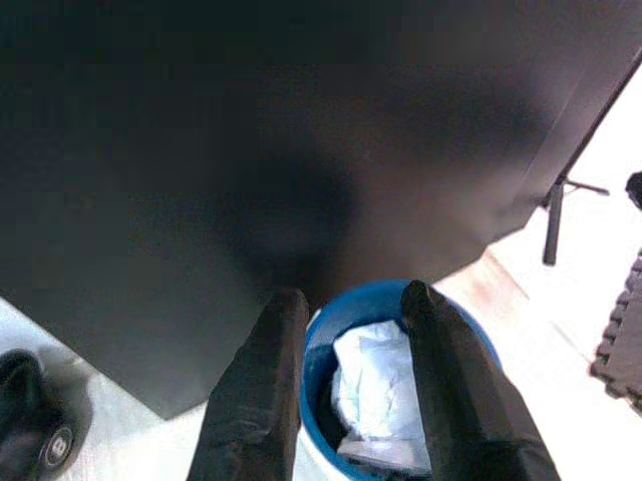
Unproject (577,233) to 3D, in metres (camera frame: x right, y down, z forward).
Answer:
(0.620, -0.015, 0.988)

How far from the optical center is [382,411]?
1.993ft

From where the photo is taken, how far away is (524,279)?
2.962ft

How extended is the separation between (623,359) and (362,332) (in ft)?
1.796

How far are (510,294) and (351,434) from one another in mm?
482

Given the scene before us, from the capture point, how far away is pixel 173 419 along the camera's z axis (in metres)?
0.710

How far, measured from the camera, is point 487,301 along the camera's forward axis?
2.842 ft

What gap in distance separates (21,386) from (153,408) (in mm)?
193

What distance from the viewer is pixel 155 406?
0.639 m

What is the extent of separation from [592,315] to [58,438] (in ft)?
3.331

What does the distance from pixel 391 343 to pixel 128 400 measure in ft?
1.574

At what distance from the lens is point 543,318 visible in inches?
33.25

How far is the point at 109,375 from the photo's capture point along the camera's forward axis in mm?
518

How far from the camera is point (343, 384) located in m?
0.634

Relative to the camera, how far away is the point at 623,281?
91.0 cm

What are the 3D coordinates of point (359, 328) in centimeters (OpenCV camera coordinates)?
(5.8, 14.2, 65.4)

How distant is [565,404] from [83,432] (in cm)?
85.2

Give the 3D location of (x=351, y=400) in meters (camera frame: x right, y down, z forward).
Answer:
(0.043, 0.244, 0.618)
